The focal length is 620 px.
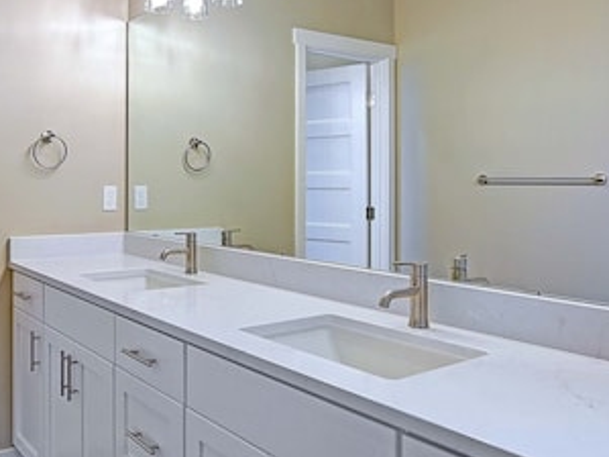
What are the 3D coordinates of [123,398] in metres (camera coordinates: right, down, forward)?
(-0.51, 0.48, 1.72)

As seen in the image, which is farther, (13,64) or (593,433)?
(13,64)

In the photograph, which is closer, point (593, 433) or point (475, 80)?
point (593, 433)

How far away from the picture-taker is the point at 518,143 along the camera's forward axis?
157 cm

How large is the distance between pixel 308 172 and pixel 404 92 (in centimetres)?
44

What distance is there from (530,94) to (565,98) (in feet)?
0.25

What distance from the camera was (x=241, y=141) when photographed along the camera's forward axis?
2337 millimetres

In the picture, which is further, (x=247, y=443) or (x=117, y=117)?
(x=117, y=117)

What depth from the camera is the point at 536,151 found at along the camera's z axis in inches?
60.5

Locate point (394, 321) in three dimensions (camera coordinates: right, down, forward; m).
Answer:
(0.21, 0.22, 1.65)

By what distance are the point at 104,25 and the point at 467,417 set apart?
7.79ft

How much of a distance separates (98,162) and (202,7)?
874mm

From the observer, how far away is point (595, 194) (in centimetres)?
145

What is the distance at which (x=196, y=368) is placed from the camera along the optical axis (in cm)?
145

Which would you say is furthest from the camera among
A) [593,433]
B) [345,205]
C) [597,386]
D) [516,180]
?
[345,205]

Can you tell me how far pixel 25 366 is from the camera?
2.37 meters

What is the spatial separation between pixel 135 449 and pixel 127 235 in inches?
51.0

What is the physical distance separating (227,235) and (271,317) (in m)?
0.76

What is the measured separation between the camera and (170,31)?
2580 millimetres

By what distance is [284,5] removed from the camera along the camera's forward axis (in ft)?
6.90

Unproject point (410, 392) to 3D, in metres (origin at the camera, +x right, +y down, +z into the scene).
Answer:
(0.16, 0.27, 1.11)

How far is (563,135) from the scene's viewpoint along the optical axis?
1.49 metres

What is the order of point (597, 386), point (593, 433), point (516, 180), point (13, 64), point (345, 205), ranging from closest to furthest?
point (593, 433) → point (597, 386) → point (516, 180) → point (345, 205) → point (13, 64)
